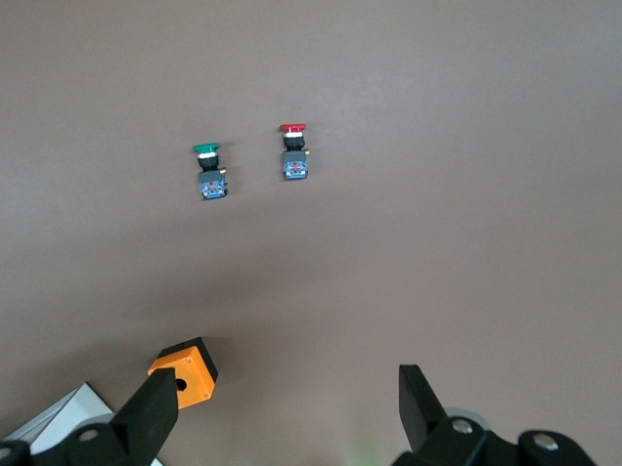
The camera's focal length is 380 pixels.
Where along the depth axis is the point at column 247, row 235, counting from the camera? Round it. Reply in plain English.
Estimated at 59 centimeters.

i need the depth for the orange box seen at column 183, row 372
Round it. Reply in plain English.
Roughly 57 centimeters.

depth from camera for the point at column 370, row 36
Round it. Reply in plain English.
Looks like 54 centimeters.

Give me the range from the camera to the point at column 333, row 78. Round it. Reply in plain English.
It's about 55 centimeters away.

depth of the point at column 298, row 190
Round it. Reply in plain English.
Roughly 58 centimeters from the viewpoint.

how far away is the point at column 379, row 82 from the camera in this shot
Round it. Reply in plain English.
Somewhere near 55 centimeters.

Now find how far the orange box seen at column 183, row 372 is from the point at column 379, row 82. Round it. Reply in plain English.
About 52 centimeters.

